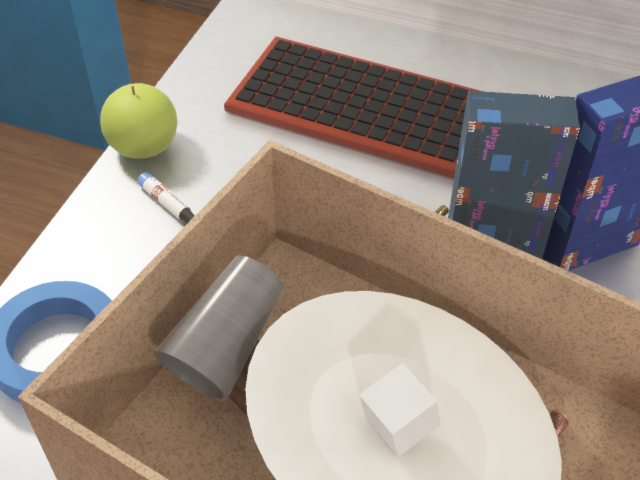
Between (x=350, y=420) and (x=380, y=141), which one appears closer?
(x=350, y=420)

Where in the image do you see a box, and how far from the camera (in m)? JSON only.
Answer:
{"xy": [600, 180], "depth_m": 0.752}

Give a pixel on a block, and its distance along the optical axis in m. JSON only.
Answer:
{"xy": [400, 409], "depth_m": 0.622}

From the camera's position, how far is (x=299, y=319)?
69.7cm

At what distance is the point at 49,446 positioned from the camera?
651mm

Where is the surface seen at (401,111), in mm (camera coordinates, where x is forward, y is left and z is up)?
(964, -86, 136)

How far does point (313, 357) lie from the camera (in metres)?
0.686

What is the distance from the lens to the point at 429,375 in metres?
0.713

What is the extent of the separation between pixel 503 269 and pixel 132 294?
0.285 meters

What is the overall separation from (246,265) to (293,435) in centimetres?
14.2

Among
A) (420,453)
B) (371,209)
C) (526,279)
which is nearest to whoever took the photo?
(420,453)

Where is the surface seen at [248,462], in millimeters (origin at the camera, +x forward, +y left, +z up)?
(709, 56, -173)

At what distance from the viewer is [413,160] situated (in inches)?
36.24

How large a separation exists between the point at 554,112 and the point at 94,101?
4.960 feet

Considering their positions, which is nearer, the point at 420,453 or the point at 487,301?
the point at 420,453

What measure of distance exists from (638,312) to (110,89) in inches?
64.83

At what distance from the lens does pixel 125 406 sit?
0.738 meters

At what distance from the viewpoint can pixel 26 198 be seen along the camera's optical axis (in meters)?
2.054

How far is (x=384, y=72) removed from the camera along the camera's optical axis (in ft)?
3.304
